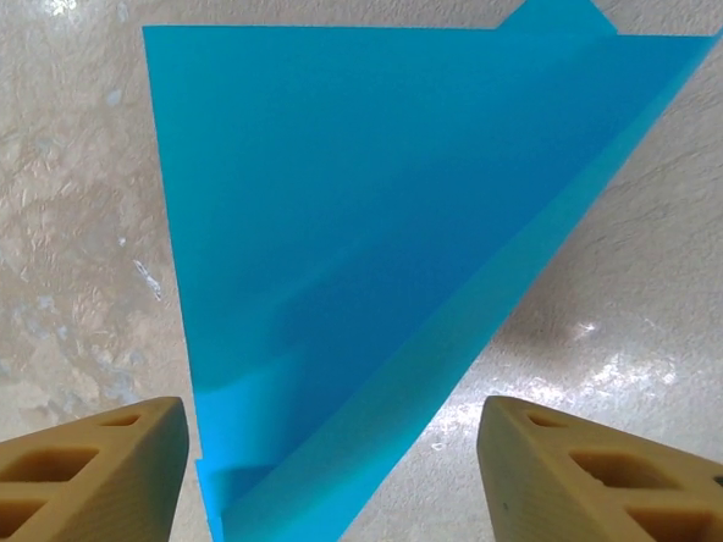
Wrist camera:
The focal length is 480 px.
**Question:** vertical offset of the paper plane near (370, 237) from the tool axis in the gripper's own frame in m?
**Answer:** 0.030 metres up

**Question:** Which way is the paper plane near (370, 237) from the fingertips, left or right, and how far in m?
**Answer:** 0.007 metres to the right

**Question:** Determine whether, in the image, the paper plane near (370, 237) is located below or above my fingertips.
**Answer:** above

